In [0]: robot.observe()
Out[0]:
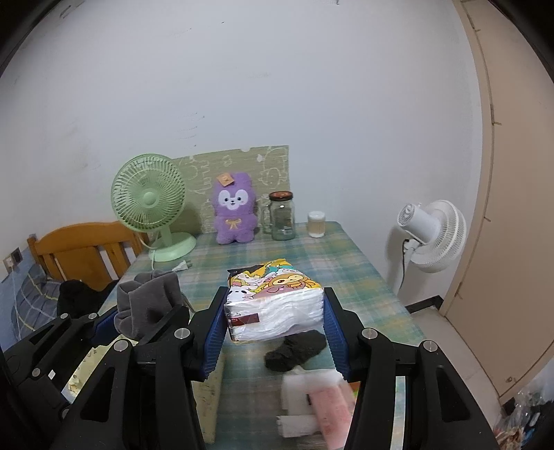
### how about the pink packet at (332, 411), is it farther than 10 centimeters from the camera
Yes

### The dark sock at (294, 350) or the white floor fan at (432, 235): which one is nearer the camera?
dark sock

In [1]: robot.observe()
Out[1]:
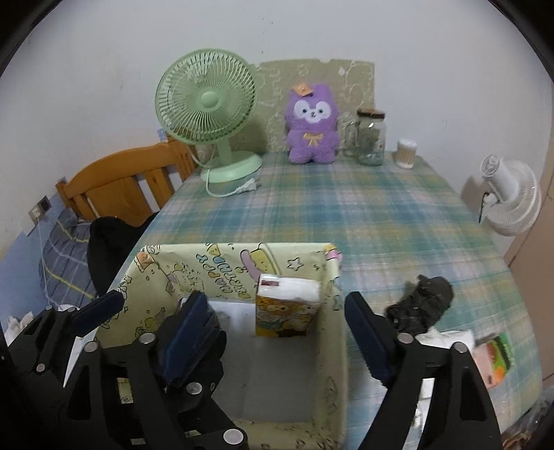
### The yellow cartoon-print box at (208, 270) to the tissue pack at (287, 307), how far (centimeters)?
8.7

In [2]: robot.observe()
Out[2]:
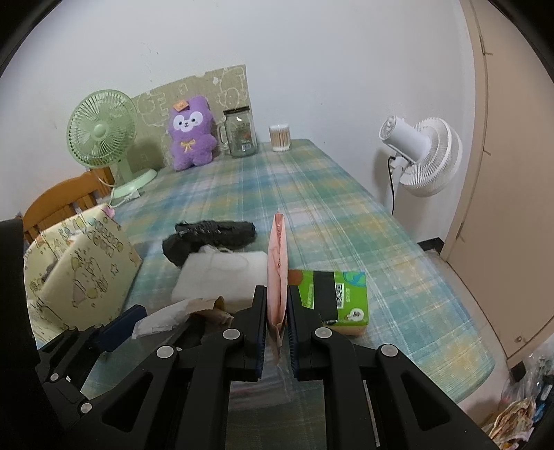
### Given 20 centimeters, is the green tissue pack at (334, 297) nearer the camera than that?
Yes

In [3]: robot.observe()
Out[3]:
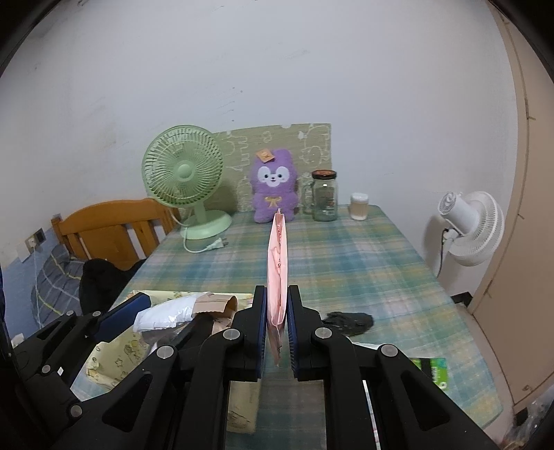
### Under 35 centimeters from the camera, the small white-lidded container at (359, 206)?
No

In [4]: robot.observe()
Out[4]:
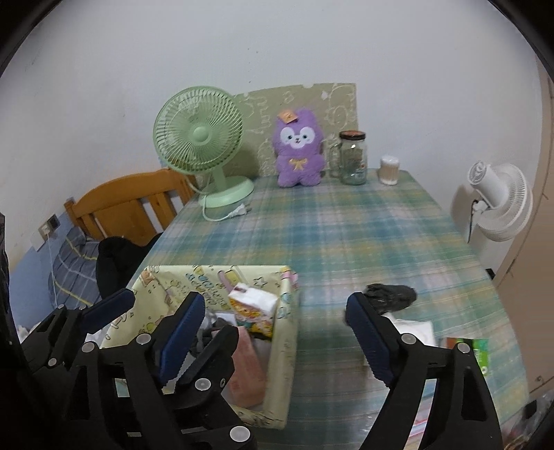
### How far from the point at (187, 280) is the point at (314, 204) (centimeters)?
34.9

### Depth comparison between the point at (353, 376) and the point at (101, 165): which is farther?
point at (101, 165)

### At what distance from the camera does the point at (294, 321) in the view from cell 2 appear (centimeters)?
8.9

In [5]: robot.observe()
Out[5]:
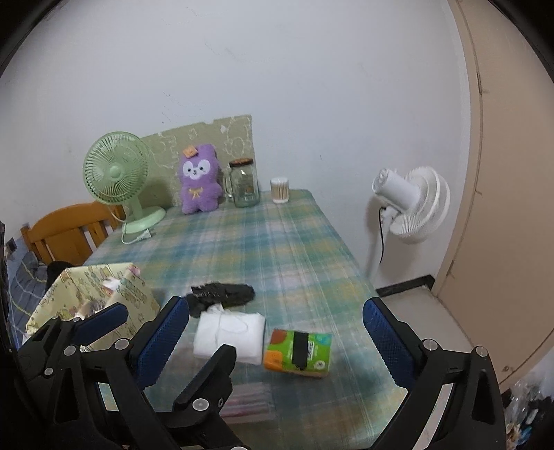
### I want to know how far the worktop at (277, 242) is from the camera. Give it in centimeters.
46.0

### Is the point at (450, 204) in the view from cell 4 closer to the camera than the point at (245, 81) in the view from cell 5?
No

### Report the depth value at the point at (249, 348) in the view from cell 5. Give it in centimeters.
23.0

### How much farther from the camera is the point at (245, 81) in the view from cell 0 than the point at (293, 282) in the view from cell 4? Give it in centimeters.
32.7

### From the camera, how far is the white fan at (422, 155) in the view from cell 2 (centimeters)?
51.3

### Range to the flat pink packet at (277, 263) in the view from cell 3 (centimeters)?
11.3

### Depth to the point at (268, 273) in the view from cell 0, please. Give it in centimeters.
13.5

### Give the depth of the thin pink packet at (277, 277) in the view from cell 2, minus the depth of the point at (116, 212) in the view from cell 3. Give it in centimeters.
-60.8

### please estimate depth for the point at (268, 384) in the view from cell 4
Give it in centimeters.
12.7

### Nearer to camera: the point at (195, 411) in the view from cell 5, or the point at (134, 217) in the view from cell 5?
point at (195, 411) in the view from cell 5

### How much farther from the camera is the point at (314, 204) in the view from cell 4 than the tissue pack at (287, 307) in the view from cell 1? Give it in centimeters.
33.3

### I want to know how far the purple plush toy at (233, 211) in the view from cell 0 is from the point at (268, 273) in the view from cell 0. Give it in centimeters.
52.1

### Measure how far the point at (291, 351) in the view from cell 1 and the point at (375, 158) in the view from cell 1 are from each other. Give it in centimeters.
48.5

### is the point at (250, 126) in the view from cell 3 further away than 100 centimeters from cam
No

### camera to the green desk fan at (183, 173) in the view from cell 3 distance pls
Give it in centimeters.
46.2

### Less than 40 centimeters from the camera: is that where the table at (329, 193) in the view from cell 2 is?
Yes

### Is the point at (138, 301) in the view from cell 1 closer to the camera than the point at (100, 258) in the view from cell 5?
Yes

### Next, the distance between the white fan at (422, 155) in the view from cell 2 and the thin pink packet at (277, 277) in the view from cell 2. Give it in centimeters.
66.9

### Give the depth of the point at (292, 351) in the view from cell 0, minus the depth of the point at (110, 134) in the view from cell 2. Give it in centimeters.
-9.7

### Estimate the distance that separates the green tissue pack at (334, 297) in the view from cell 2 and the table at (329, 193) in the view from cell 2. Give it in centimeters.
21.8

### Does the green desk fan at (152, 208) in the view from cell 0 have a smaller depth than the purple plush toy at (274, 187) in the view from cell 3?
Yes

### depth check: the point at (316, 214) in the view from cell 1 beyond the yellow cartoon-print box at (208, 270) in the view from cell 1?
Yes

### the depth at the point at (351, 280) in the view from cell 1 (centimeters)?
25.6

